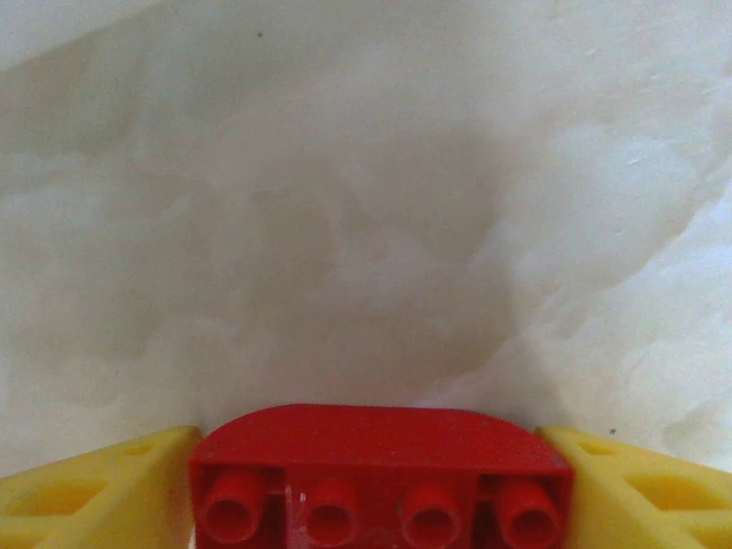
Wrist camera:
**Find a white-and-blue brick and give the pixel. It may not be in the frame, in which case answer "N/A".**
N/A

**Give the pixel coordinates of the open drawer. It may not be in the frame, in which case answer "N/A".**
N/A

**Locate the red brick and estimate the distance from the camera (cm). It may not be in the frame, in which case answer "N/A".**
(378, 468), 7.0cm

